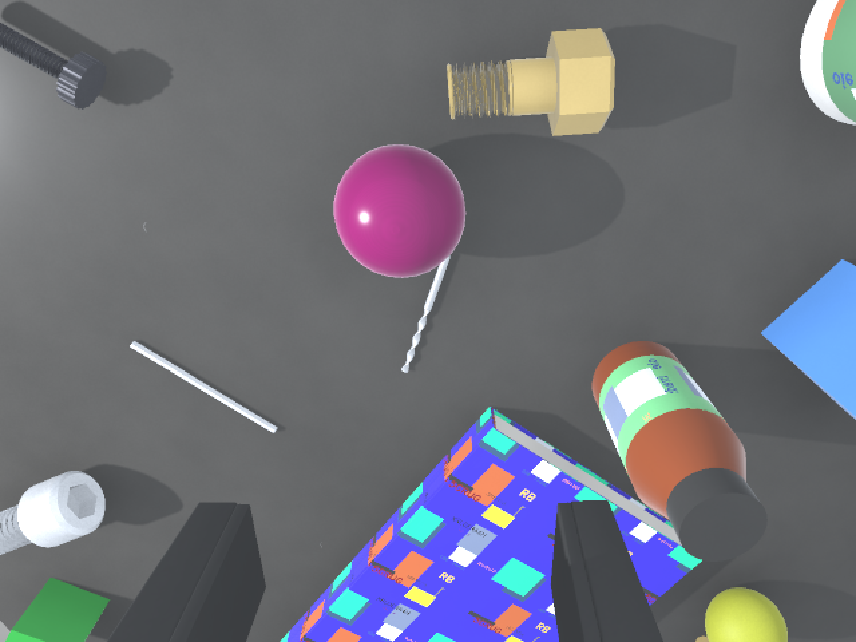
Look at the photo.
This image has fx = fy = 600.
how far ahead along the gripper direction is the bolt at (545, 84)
around 0.151m

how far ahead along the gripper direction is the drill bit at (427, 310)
around 0.170m

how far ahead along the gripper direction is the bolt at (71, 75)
around 0.152m

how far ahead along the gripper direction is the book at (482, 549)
around 0.152m

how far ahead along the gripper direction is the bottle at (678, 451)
around 0.098m

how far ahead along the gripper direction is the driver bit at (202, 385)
around 0.165m

